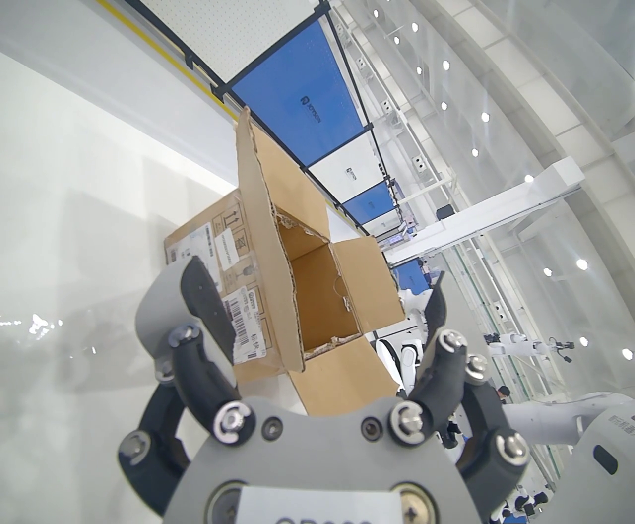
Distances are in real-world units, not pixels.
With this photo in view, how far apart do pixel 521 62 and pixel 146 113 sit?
640.3 centimetres

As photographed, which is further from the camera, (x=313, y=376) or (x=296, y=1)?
(x=296, y=1)

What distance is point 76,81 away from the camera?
923mm

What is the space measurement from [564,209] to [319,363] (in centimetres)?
629.0

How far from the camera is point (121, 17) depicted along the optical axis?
1.305m

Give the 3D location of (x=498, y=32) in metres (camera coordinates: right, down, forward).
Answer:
(3.499, -4.600, 4.239)

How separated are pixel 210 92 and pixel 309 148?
1.293m

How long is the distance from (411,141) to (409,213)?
1.690 metres

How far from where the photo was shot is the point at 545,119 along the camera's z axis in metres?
4.005

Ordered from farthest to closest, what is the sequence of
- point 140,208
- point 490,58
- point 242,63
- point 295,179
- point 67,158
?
point 490,58
point 242,63
point 295,179
point 140,208
point 67,158

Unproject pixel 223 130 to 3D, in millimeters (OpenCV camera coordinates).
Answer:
(-838, -1103, 1941)

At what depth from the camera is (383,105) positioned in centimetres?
521.1

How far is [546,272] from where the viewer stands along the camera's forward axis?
491.1 centimetres

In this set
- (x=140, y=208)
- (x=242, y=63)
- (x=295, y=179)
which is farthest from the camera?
(x=242, y=63)

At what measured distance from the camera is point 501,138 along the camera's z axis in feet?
15.520

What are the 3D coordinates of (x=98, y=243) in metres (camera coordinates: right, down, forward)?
(-0.276, -0.023, 0.276)

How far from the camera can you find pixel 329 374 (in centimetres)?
30.7

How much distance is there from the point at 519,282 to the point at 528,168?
245.3 centimetres

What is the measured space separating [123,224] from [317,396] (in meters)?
0.339

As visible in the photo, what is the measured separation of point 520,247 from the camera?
538.3 centimetres

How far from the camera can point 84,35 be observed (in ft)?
3.354

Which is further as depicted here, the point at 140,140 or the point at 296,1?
the point at 296,1
